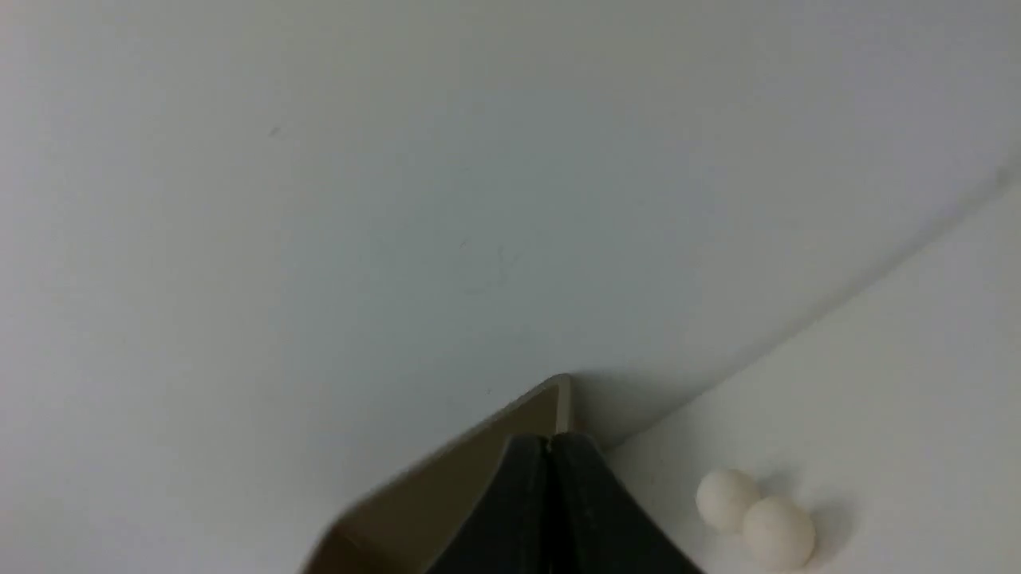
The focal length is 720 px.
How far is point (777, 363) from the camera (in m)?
0.545
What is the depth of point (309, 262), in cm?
59.4
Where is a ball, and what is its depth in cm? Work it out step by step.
Pixel: (728, 491)
Opposite edges: (709, 524), (741, 472)
Span in the image = √((741 − 709)² + (524 − 472)²) = 61 px
Physical span ≈ 4.1 cm
Distance from the camera = focal length × physical span / span in the image = 720 × 4.1 / 61 = 48.4 cm
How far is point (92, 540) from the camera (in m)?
0.732
